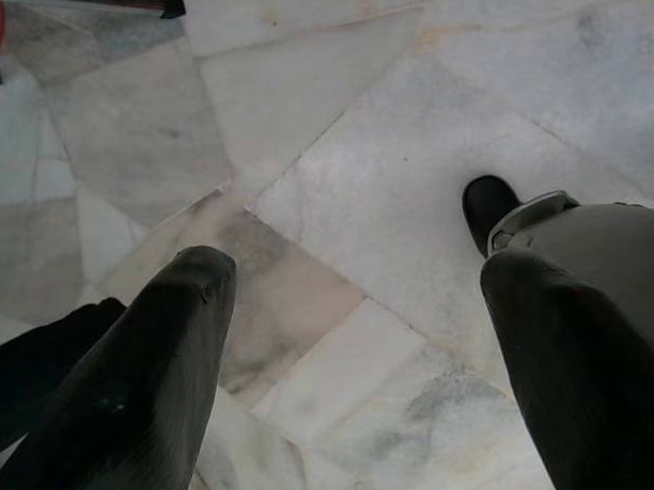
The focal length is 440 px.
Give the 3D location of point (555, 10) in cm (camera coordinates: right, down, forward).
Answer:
(28.1, -29.0, 52.1)

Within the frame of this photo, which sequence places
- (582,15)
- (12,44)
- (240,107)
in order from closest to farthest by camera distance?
(582,15)
(240,107)
(12,44)

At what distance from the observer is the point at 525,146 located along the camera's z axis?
55.8cm

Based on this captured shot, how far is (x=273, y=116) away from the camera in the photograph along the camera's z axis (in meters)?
0.641

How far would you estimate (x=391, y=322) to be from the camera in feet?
2.124

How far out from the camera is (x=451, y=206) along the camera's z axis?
0.594 meters

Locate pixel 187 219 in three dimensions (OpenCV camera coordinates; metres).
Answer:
(-0.231, -0.042, 0.721)

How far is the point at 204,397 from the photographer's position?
81mm

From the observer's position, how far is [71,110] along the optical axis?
0.757 metres

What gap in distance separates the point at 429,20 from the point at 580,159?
0.875 ft

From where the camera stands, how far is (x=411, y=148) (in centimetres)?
59.6

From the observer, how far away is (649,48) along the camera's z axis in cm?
50.6

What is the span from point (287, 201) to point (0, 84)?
608 millimetres

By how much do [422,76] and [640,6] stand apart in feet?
0.848

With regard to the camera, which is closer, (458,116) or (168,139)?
(458,116)

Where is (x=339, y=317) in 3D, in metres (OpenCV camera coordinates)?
(0.020, 0.113, 0.670)

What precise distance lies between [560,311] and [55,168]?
0.921 metres

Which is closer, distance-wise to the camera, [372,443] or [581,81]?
[581,81]

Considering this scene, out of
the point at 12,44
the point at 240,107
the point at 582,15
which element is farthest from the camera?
the point at 12,44

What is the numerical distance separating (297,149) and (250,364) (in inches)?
14.49

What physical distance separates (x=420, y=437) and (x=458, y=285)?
0.255 m

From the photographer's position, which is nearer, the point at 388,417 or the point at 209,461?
the point at 388,417

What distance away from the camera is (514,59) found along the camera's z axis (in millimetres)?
542
